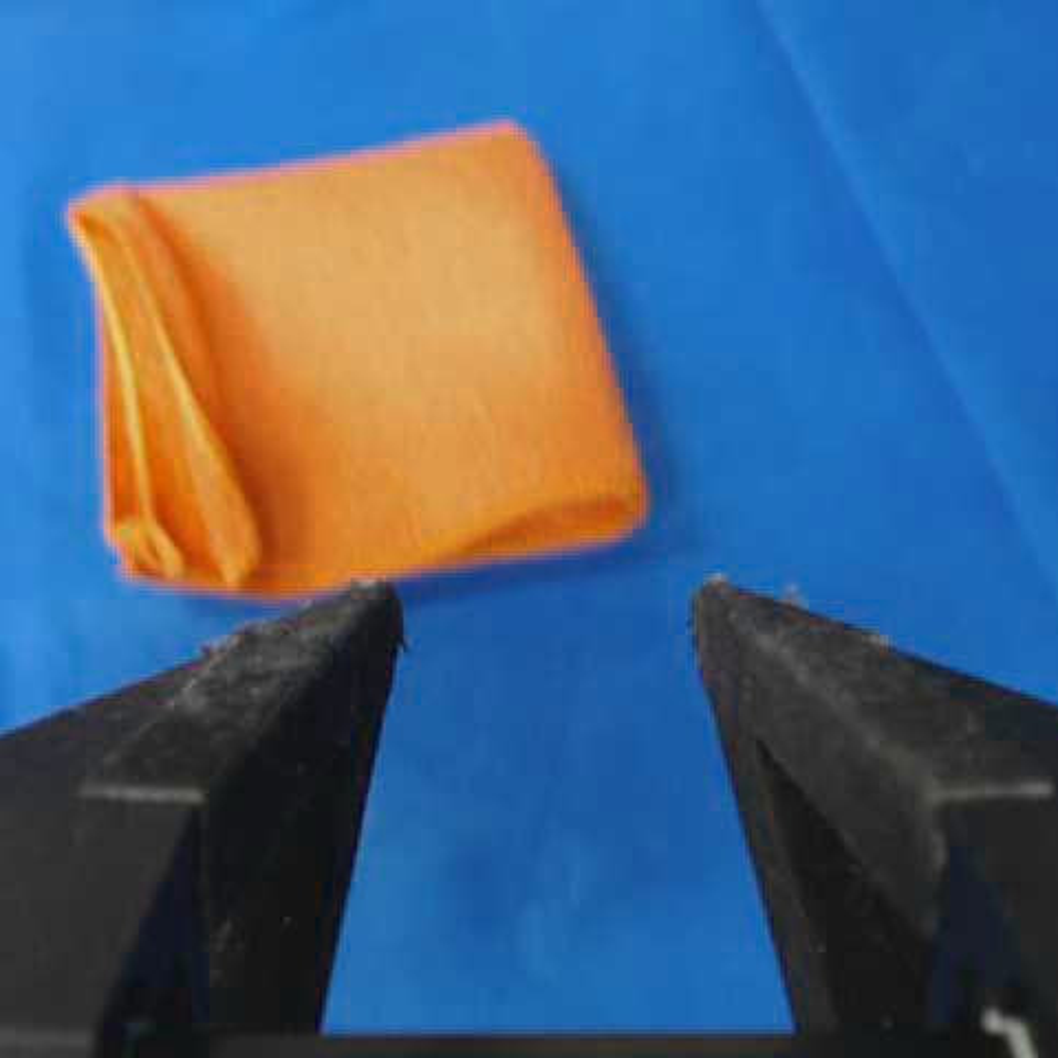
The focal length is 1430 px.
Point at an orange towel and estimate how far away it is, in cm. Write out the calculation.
Pixel: (358, 375)
Endpoints: (103, 407), (597, 326)
Apparent size = sqrt((597 - 103)**2 + (407 - 326)**2) = 501 px
Real size ~ 14.0 cm
Depth = focal length * real size / apparent size = 1430 * 14.0 / 501 = 40.0 cm
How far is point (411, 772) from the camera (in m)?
0.353
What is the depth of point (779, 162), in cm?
45.4
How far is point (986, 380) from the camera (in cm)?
40.8
